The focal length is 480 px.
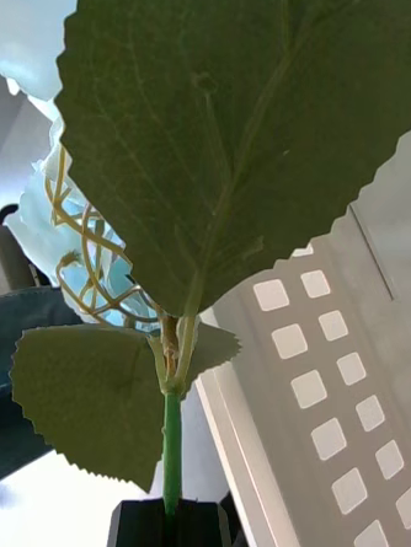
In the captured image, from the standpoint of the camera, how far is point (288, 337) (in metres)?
0.252

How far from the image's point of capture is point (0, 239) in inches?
51.73

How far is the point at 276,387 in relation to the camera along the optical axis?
234 millimetres

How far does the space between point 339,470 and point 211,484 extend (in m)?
1.474

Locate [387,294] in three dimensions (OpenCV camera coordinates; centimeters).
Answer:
(10.3, 1.2, 28.2)

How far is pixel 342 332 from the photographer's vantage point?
283mm

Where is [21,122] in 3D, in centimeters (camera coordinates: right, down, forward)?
(-82.5, -68.1, 210.9)

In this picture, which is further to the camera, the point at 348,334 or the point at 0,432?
the point at 0,432

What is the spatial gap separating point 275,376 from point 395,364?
88 mm

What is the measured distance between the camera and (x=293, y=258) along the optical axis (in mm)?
282

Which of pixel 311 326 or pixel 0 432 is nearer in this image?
pixel 311 326

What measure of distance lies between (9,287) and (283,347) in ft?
3.805

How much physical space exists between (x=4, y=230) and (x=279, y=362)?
1262 millimetres

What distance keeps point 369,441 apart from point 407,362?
51mm

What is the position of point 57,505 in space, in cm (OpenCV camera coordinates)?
(-70.0, 110.1, 222.2)

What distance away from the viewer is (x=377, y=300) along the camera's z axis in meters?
0.286

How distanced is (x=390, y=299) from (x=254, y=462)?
0.409ft

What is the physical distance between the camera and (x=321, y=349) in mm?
265

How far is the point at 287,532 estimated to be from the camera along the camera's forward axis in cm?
21.1

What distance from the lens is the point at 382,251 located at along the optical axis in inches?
11.08
